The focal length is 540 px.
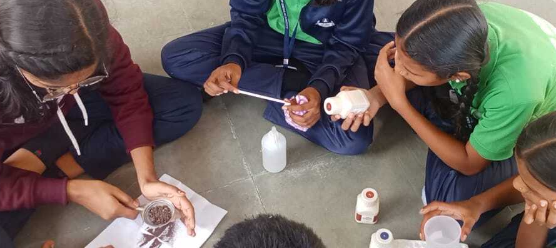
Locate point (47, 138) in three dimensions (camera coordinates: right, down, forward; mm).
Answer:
(-748, 47, 1816)

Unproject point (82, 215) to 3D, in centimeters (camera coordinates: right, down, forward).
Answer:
(-63, 30, 179)

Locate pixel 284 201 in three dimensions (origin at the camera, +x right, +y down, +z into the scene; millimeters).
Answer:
(24, 261, 1813)

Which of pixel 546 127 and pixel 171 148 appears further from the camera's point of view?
pixel 171 148

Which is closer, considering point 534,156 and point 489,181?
point 534,156

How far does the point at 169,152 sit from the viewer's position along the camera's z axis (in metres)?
1.94

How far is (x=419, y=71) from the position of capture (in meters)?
1.42

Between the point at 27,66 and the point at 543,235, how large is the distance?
134 cm

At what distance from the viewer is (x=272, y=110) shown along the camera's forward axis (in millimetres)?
1959

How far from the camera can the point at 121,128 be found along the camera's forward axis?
178cm

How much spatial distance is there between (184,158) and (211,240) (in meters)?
0.35

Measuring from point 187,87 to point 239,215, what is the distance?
0.51 metres

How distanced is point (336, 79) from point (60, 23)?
963 mm

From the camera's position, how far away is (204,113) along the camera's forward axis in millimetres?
2054

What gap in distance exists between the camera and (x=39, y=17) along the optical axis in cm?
120

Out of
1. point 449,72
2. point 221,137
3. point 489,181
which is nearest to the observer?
point 449,72

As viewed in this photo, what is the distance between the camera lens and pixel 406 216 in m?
1.77

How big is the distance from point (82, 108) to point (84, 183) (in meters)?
0.23

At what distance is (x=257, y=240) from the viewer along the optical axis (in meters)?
1.02

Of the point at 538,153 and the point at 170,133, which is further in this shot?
the point at 170,133

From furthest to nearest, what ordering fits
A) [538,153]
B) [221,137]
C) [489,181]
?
[221,137], [489,181], [538,153]

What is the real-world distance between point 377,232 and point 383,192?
9.8 inches

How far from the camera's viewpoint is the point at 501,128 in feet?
4.71
